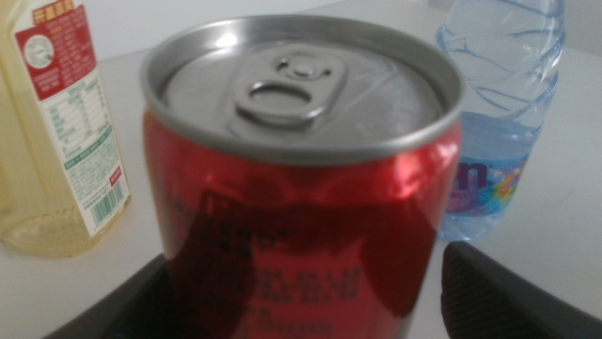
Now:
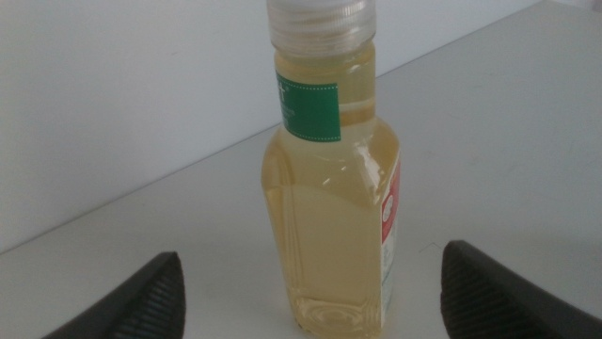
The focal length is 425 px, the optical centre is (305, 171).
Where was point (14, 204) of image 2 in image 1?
out of view
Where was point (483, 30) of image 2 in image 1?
[332, 13]
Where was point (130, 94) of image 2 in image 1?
out of view
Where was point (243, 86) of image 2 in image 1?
hidden
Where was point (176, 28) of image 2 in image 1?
out of view
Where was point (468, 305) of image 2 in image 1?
on the gripper
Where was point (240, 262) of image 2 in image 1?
out of view
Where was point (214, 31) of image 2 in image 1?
out of view
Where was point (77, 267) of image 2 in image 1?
out of view
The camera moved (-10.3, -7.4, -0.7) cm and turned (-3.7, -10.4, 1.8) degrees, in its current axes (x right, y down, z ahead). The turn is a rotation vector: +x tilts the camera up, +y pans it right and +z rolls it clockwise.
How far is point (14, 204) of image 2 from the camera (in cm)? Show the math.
Match in image 1: out of view, so can't triangulate
Depth by eye ≈ 34.1 cm
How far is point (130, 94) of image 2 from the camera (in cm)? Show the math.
Match in image 1: out of view, so can't triangulate
Depth by eye ≈ 34.6 cm
